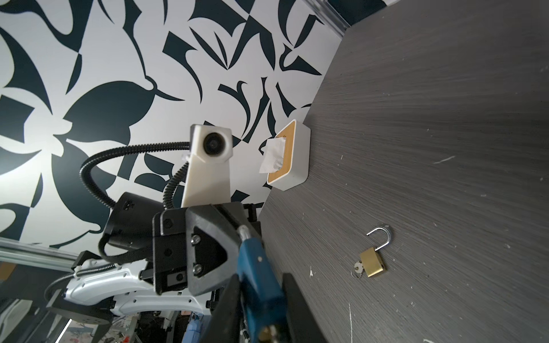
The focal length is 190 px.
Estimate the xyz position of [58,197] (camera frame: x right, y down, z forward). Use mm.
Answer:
(-590, 64, 555)

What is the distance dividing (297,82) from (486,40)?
0.47 m

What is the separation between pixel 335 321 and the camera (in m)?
0.32

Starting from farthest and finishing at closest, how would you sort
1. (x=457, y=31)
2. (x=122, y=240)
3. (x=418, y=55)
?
(x=418, y=55)
(x=457, y=31)
(x=122, y=240)

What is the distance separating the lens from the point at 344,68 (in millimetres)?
553

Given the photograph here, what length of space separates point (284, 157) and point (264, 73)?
293 millimetres

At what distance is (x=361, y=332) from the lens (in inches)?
11.07

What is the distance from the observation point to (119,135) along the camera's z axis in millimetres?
560

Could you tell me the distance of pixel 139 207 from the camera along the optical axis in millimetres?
229

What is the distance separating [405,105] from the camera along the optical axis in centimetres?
34.7

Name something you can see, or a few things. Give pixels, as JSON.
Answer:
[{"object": "brass-coloured key", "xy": [268, 337]}]

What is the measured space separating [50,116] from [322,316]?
779 mm

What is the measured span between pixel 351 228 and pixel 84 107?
71.5 centimetres

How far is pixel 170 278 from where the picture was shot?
6.50 inches

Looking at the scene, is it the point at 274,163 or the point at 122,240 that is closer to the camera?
the point at 122,240

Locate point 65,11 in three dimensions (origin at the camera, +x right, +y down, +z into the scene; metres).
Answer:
(-0.471, -0.366, 0.460)

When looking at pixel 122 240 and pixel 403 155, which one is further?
pixel 403 155

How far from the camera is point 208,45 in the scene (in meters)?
0.57
